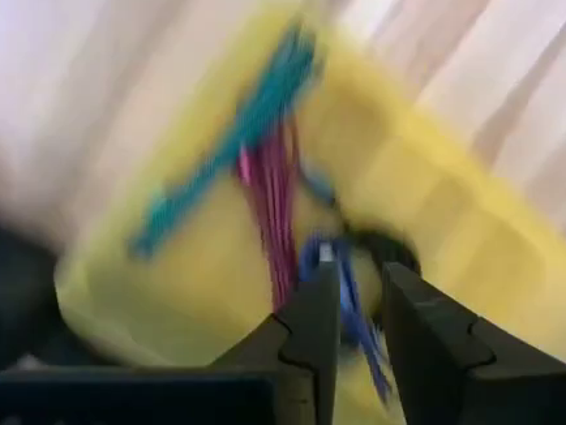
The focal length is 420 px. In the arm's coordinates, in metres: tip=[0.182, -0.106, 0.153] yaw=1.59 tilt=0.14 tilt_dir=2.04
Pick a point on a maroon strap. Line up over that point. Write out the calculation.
Maroon strap: pixel (271, 217)
Where the gripper would land: (308, 166)
Error right in the image ≈ -0.024 m
Error up in the image ≈ -0.030 m
Image right, in the arm's axes = (cos(yaw), sin(yaw)) = (cos(1.59), sin(1.59)) = (-0.019, 1.000)
Image up, in the arm's axes = (-sin(yaw), cos(yaw)) = (-1.000, -0.019)
Move = error right × image right + error up × image up = -0.024 × (-0.019, 1.000) + (-0.030) × (-1.000, -0.019) = (0.030, -0.023) m
Target = tip + move = (0.182, -0.106) + (0.030, -0.023) = (0.212, -0.129) m
Length of the move = √(0.030² + (-0.023)²) = 0.038 m
Lined up before moving (within 0.02 m)? 0.038 ≥ 0.02, so no
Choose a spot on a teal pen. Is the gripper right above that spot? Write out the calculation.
Teal pen: pixel (228, 145)
Where the gripper would land: (308, 166)
Error right in the image ≈ -0.047 m
Error up in the image ≈ 0.015 m
Image right, in the arm's axes = (cos(yaw), sin(yaw)) = (cos(1.59), sin(1.59)) = (-0.019, 1.000)
Image up, in the arm's axes = (-sin(yaw), cos(yaw)) = (-1.000, -0.019)
Move = error right × image right + error up × image up = -0.047 × (-0.019, 1.000) + 0.015 × (-1.000, -0.019) = (-0.014, -0.047) m
Target = tip + move = (0.182, -0.106) + (-0.014, -0.047) = (0.168, -0.153) m
Length of the move = √((-0.014)² + (-0.047)²) = 0.049 m
Lined up (within 0.02 m)? 0.049 ≥ 0.02, so no
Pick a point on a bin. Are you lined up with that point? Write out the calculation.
Bin: pixel (489, 249)
Where the gripper would land: (308, 166)
Error right in the image ≈ 0.122 m
Error up in the image ≈ -0.060 m
Image right, in the arm's axes = (cos(yaw), sin(yaw)) = (cos(1.59), sin(1.59)) = (-0.019, 1.000)
Image up, in the arm's axes = (-sin(yaw), cos(yaw)) = (-1.000, -0.019)
Move = error right × image right + error up × image up = 0.122 × (-0.019, 1.000) + (-0.060) × (-1.000, -0.019) = (0.058, 0.123) m
Target = tip + move = (0.182, -0.106) + (0.058, 0.123) = (0.240, 0.017) m
Length of the move = √(0.058² + 0.123²) = 0.136 m
Lined up (within 0.02 m)? 0.136 ≥ 0.02, so no
